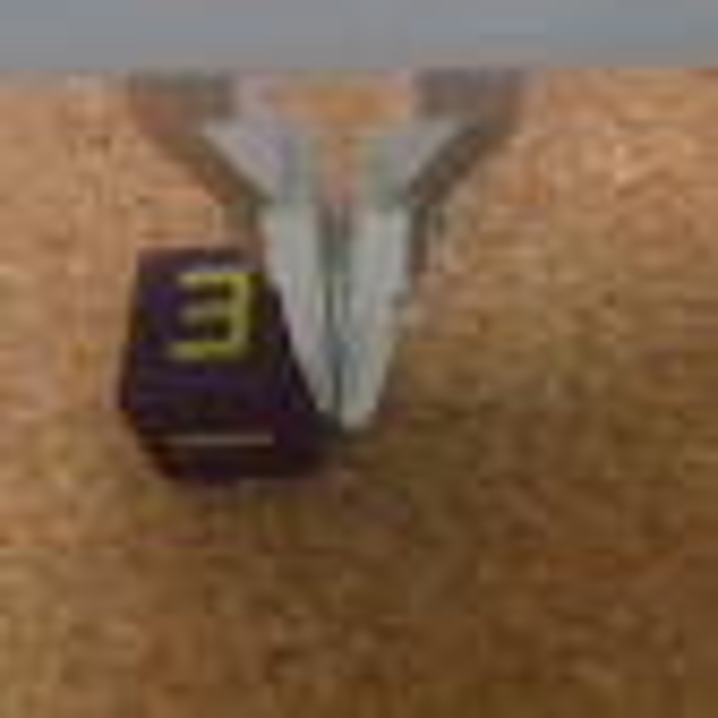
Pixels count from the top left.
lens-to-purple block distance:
17.3 cm
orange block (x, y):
Orange block not visible
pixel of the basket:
Not in the image
